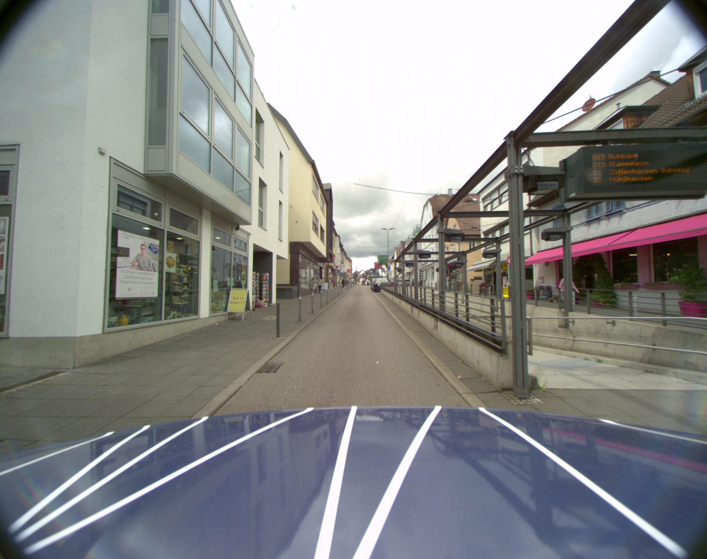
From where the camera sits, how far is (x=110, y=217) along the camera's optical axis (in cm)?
484

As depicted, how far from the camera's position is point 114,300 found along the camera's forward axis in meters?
4.88

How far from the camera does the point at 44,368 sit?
411 centimetres

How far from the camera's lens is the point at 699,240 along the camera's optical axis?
8.72m

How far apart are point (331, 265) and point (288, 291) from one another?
762 inches

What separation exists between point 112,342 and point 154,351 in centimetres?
97

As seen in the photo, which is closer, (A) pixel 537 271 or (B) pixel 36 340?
(B) pixel 36 340

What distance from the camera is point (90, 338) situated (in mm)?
4441

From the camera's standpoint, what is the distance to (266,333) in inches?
298

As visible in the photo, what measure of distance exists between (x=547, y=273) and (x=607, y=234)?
4531 mm

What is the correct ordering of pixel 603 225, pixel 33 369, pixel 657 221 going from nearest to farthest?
pixel 33 369
pixel 657 221
pixel 603 225

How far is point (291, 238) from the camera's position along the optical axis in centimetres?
1950

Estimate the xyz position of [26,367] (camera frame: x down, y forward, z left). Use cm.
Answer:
(141, 412, 546)

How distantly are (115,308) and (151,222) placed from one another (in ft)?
6.97

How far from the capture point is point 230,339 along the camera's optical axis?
6839mm

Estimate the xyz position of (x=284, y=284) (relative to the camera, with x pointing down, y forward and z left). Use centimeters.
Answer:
(20, 1940, 552)

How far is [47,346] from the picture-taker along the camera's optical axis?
13.5 feet

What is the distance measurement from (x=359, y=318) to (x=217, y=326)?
5.29m

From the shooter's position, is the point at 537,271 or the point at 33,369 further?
the point at 537,271

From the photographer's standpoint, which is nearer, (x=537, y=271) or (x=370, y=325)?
(x=370, y=325)

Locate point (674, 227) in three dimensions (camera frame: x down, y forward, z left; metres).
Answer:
(-1.95, 8.80, -11.33)

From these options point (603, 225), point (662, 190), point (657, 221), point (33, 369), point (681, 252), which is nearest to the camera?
point (662, 190)

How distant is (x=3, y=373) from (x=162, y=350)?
2147mm
